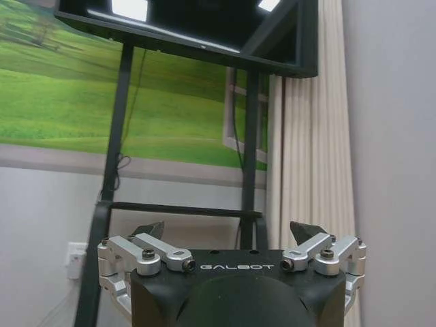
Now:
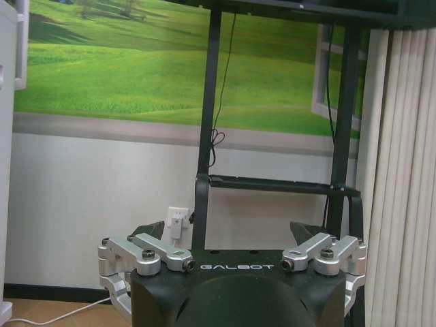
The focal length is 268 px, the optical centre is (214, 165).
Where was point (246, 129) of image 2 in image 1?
[159, 159]
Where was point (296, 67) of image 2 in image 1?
[207, 104]
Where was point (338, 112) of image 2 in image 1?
[245, 144]
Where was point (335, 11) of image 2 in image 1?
[232, 54]
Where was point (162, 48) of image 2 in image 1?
[74, 77]
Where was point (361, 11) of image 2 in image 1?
[253, 57]
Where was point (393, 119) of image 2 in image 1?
[291, 150]
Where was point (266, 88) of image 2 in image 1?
[178, 121]
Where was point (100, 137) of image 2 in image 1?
out of view
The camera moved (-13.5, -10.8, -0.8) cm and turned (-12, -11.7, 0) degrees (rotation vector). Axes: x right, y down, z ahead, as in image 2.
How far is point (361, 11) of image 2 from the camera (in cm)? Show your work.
Same point in image 1: (253, 57)
Lens distortion: small
With the camera's turn undone = (253, 57) rotated by (12, 11.7, 0) degrees = (320, -25)
Shift in x = 320 - 361 = -41 px
Pixels from centre = 320 - 214 = 106 px
Depth = (focal length × move right - pixels from centre × move ahead) / shift = (268 × (-13.5) - 106 × (-0.8)) / (-41) = (-3618 - (-84.8)) / (-41) = -3533.2 / (-41) = 86.2 cm
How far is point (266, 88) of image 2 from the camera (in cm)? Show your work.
Same point in image 1: (178, 121)
Lens distortion: small
With the camera's turn undone = (178, 121) rotated by (12, 11.7, 0) degrees = (233, 61)
Shift in x = 233 - 266 = -33 px
Pixels from centre = 233 - 214 = 19 px
Depth = (focal length × move right - pixels from centre × move ahead) / shift = (268 × (-13.5) - 19 × (-0.8)) / (-33) = (-3618 - (-15.2)) / (-33) = -3602.8 / (-33) = 109.2 cm
